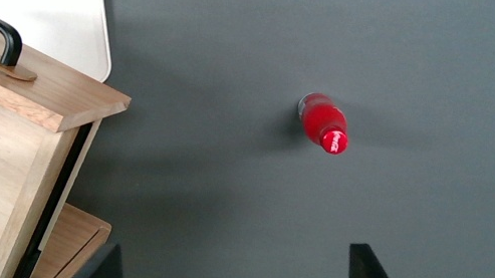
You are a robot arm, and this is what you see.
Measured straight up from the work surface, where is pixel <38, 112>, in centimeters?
30.3 cm
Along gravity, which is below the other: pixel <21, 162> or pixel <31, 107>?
pixel <21, 162>
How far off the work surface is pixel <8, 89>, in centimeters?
30.2 cm
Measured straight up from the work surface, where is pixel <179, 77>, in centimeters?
0.0 cm
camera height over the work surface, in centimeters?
58.2 cm
